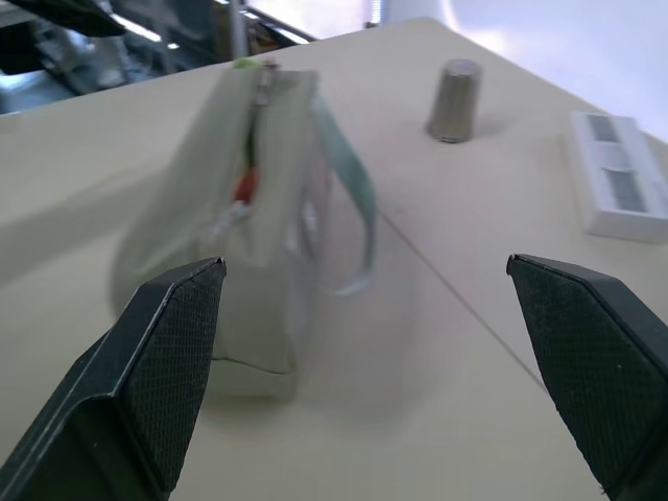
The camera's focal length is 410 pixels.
To pass between the upside-down metal cup and the green pouch without going around either, which side of the upside-down metal cup should the fingers skim past, right or left?
A: right B: left
Answer:
B: left
Would pushing the upside-down metal cup to the right, as seen from the camera, move it toward the green pouch?
A: yes B: no
Answer:
B: no
A scan reads the image's pixels row by row starting from the bottom. Which does it reach first, the upside-down metal cup or the green pouch?
A: the green pouch B: the upside-down metal cup
Answer:
A: the green pouch
Imagine arms parked at each side of the frame. Which arm, right or left, would need to stretch more to reach the white rectangular box at pixel (619, 172)?
A: right B: left
Answer:
B: left
